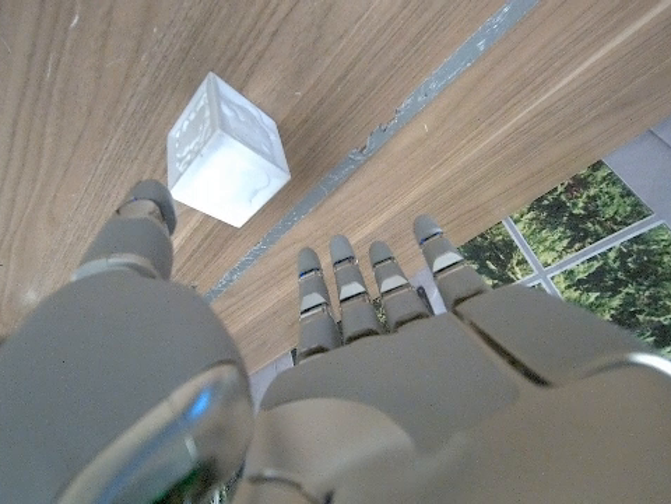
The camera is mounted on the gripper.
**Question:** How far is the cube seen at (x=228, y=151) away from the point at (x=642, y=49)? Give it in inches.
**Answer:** 13.7 inches

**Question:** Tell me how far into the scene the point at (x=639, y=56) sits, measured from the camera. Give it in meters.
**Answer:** 0.283 meters

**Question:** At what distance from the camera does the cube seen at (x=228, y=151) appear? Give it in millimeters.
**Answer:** 172 millimeters

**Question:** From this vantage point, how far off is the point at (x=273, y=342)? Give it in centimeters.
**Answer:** 56.2 centimeters

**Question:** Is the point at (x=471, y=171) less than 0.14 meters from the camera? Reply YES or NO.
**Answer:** NO

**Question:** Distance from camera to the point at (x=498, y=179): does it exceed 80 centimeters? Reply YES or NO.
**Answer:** NO

